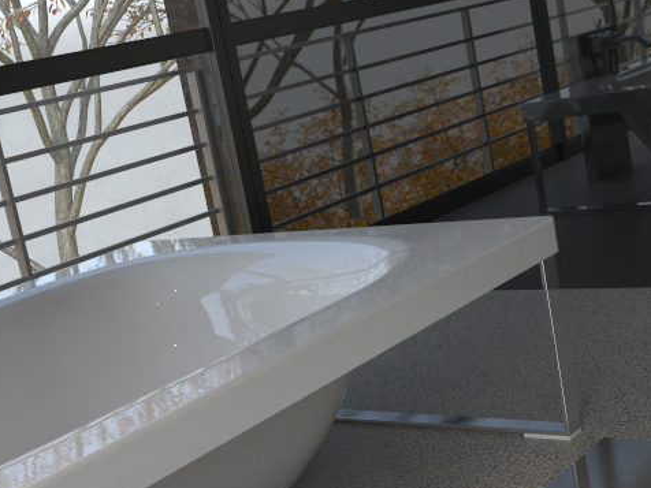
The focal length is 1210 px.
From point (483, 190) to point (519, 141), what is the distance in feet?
0.74

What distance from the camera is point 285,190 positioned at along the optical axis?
4.70 metres

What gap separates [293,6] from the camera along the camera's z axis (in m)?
4.45

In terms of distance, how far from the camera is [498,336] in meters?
3.67

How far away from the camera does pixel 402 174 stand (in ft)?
14.3

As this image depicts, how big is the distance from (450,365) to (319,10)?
1.54m

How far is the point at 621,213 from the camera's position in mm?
3896

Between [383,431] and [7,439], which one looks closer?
[7,439]

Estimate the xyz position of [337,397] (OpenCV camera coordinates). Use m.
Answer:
(0.02, 0.32, 2.51)

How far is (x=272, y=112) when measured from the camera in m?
4.64

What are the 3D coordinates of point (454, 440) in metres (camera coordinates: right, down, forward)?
(0.31, 0.47, 2.88)

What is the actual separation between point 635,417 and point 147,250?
1.36m

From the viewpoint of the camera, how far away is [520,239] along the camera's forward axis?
2591mm

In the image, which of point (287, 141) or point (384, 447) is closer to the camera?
point (384, 447)

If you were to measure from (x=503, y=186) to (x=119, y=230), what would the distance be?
8.22 ft

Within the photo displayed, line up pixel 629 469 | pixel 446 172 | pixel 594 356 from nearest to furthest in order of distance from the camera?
pixel 629 469 < pixel 594 356 < pixel 446 172

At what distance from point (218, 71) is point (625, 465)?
2.61 m

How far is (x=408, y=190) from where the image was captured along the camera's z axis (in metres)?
4.36

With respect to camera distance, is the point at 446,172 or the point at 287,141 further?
the point at 287,141

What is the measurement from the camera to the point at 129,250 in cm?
338

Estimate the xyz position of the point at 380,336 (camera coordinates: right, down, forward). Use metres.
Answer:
(0.10, 0.17, 2.18)

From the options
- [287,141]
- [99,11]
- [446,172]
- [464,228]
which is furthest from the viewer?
[99,11]

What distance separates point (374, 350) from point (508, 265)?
0.50 m
